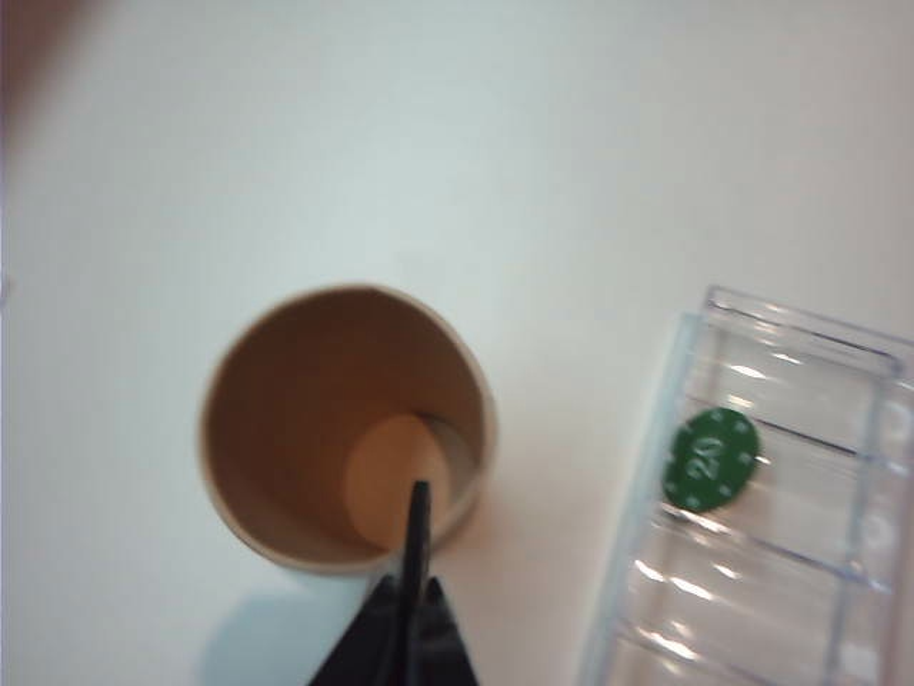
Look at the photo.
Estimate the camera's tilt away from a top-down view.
23°
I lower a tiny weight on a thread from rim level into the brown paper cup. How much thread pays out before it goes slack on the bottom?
8.8 cm
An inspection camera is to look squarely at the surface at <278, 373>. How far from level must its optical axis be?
24°
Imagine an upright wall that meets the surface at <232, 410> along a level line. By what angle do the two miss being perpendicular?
63°
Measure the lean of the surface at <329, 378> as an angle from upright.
8°
